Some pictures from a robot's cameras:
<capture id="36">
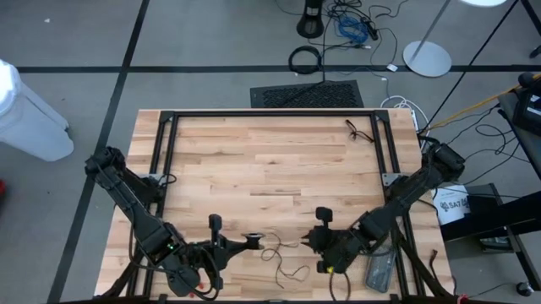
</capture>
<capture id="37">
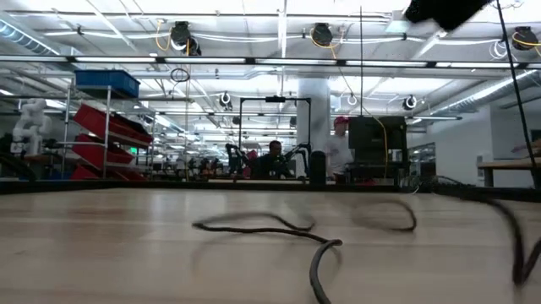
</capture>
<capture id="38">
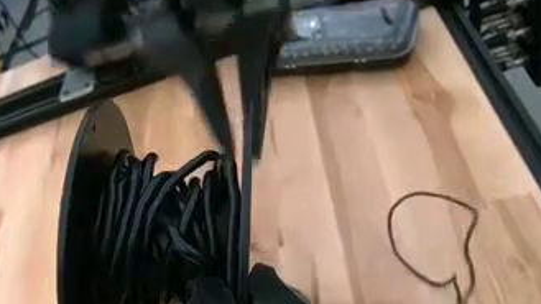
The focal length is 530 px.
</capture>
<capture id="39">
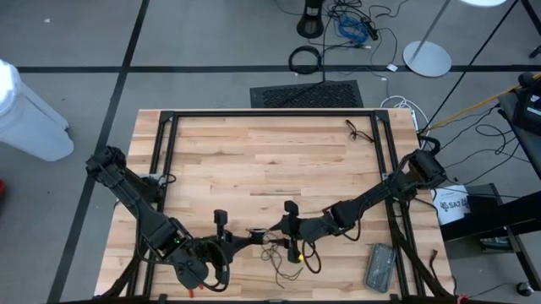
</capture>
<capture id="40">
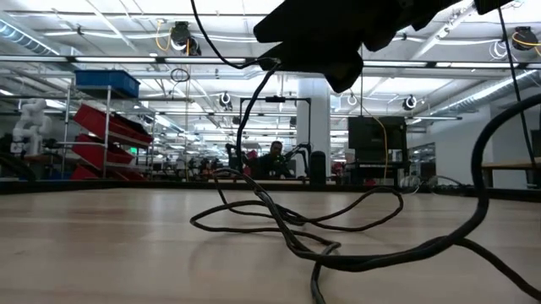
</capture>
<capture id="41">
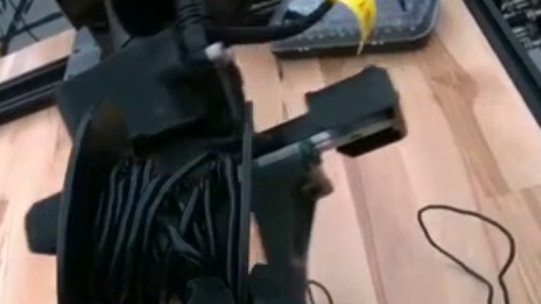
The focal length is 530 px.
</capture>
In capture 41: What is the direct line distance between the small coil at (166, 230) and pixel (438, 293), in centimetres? Roughly 28.5 centimeters in a straight line.
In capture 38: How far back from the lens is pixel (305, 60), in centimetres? The camera is 56.8 centimeters from pixel (305, 60).
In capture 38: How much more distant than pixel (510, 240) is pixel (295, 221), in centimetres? Looks like 6.4 centimeters.
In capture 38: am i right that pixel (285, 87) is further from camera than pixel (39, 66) no
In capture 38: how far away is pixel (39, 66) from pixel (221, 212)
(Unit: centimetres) Somewhere around 77.2 centimeters.
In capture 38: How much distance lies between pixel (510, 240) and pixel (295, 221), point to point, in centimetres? Roughly 15.5 centimeters in a straight line.
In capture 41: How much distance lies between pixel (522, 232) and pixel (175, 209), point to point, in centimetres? I get 31.6 centimeters.
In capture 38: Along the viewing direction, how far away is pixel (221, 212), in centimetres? 11.9 centimeters, roughly.
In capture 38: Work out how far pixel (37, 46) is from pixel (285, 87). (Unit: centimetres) Around 242.8 centimeters, point to point.
